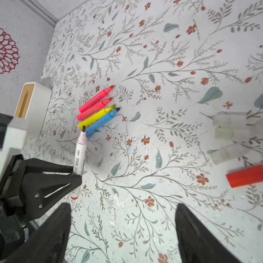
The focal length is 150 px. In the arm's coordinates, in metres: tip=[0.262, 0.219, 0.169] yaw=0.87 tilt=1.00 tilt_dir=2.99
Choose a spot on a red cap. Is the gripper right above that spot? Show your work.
Red cap: at (248, 176)
Spot straight below the gripper: (189, 195)
Error right in the image ≈ 0.069 m
Error up in the image ≈ 0.022 m
Image right, in the arm's axes = (cos(yaw), sin(yaw)) = (cos(0.87), sin(0.87)) = (0.645, 0.764)
Image up, in the arm's axes = (-sin(yaw), cos(yaw)) = (-0.764, 0.645)
Move = error right × image right + error up × image up = 0.069 × (0.645, 0.764) + 0.022 × (-0.764, 0.645) = (0.028, 0.067) m
Goal = tip + move = (0.262, 0.219) + (0.028, 0.067) = (0.290, 0.286) m
Distance to move = √(0.028² + 0.067²) = 0.073 m
Lined up (within 0.02 m)? 0.073 ≥ 0.02, so no
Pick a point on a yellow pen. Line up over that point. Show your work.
Yellow pen: at (96, 115)
Spot straight below the gripper: (189, 195)
Error right in the image ≈ -0.181 m
Error up in the image ≈ 0.156 m
Image right, in the arm's axes = (cos(yaw), sin(yaw)) = (cos(0.87), sin(0.87)) = (0.645, 0.764)
Image up, in the arm's axes = (-sin(yaw), cos(yaw)) = (-0.764, 0.645)
Move = error right × image right + error up × image up = -0.181 × (0.645, 0.764) + 0.156 × (-0.764, 0.645) = (-0.236, -0.038) m
Goal = tip + move = (0.262, 0.219) + (-0.236, -0.038) = (0.026, 0.181) m
Distance to move = √((-0.236)² + (-0.038)²) = 0.239 m
Lined up to begin with (within 0.02 m)? 0.239 ≥ 0.02, so no
